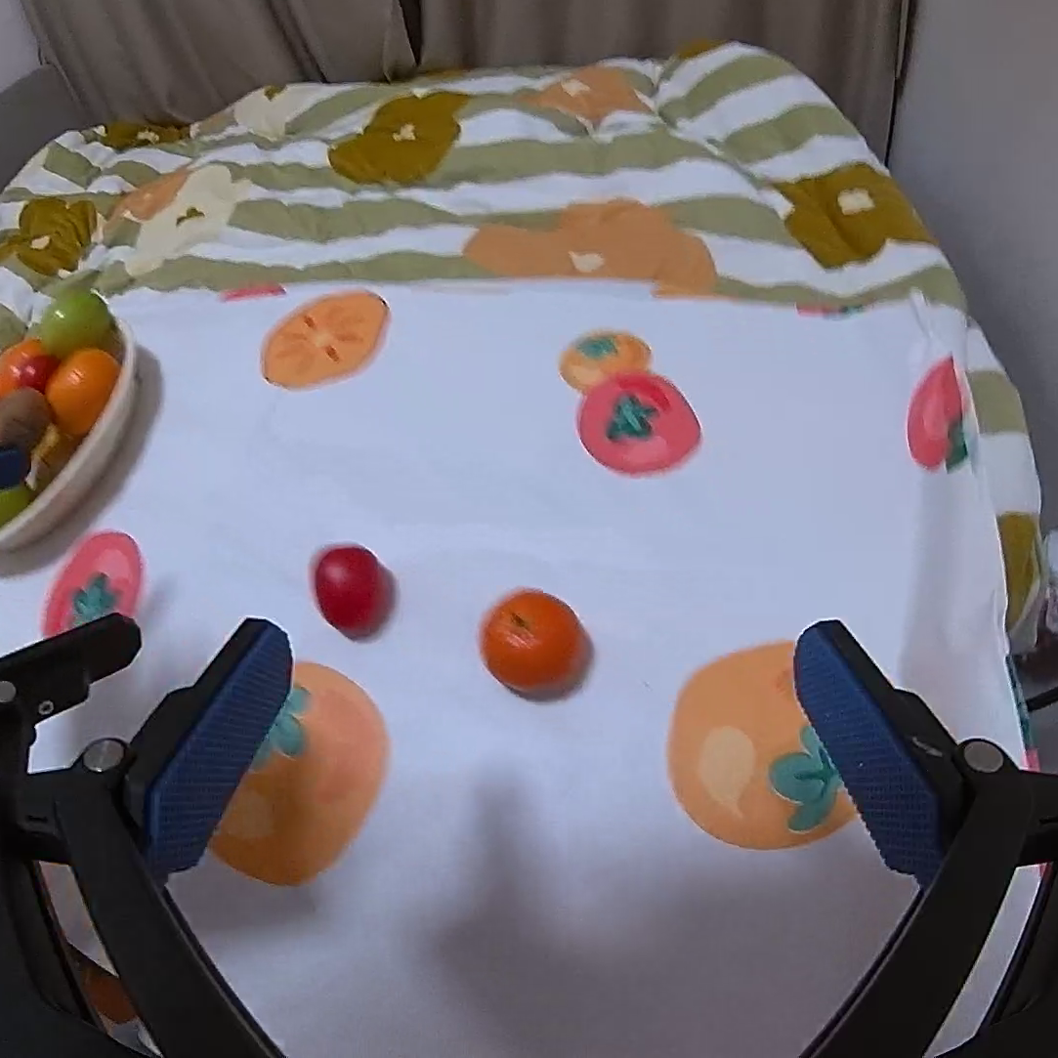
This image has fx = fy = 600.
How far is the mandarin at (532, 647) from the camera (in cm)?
21.6
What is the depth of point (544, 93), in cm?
91.5
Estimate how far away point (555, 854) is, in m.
0.176
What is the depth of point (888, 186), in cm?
66.2
